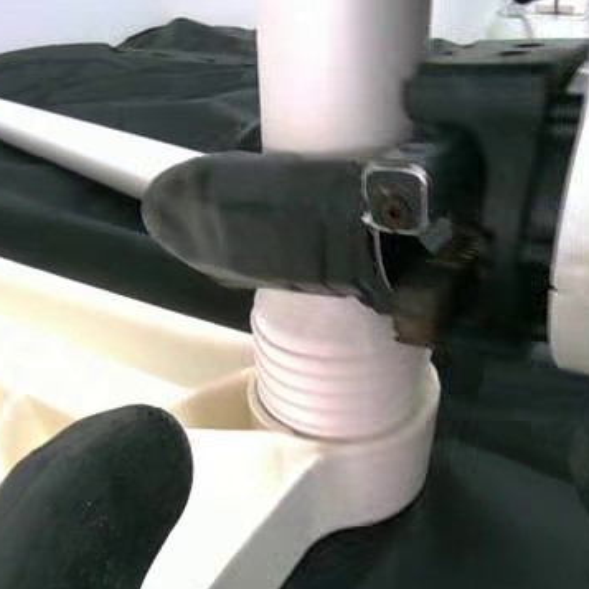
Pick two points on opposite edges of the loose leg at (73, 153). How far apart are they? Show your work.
Real span ≈ 3.0 cm
Opposite edges: (69, 171), (83, 121)
Apparent span = sqrt((83 - 69)^2 + (171 - 121)^2) = 52 px
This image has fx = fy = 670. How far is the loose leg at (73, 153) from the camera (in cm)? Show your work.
Distance from the camera = focal length * real span / apparent span = 670 * 3.0 / 52 = 38.7 cm
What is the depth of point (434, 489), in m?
0.202
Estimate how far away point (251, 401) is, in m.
0.185
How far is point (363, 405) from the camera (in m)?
0.173
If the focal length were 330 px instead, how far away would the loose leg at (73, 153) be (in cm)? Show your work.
Distance from the camera = focal length * real span / apparent span = 330 * 3.0 / 52 = 19.0 cm
